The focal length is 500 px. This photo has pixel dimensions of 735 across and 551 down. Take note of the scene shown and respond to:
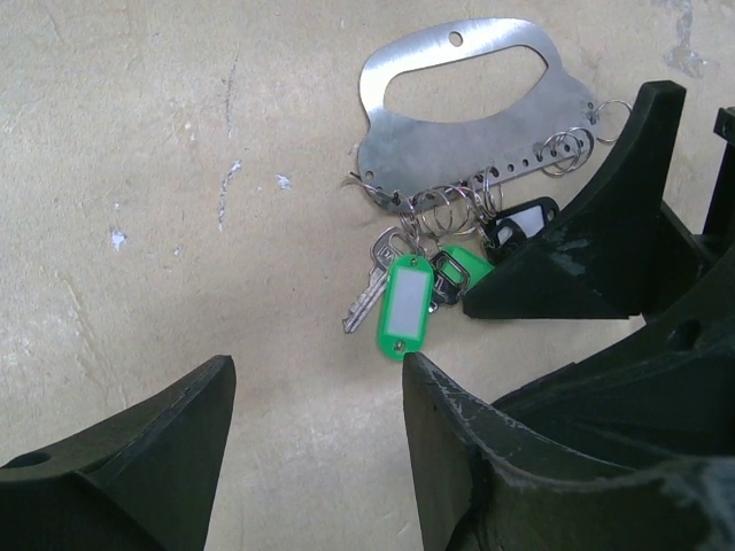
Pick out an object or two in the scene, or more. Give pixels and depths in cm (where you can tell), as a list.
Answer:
- keys (414,276): 22.8 cm
- keyring (448,149)
- table (57,172): 17.9 cm

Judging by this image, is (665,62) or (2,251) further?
(665,62)

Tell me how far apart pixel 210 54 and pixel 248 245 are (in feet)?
0.266

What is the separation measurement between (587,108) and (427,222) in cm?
12.3

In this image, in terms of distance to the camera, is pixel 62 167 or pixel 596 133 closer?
pixel 62 167

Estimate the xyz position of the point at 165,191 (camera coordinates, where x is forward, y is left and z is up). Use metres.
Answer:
(0.193, 0.081, 0.034)

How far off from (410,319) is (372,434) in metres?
0.054

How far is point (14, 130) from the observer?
0.174 m

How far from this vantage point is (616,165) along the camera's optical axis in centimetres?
19.9

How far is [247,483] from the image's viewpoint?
0.200m

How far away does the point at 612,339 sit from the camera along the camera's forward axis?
0.914ft

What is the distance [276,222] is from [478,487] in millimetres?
159

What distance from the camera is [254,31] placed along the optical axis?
0.690 feet

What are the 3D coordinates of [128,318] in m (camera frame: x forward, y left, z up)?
(0.186, 0.093, -0.017)

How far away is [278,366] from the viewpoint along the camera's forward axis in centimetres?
20.7

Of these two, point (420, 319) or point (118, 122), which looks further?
point (420, 319)

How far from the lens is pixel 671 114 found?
0.186 meters

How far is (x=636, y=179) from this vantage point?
7.81 inches
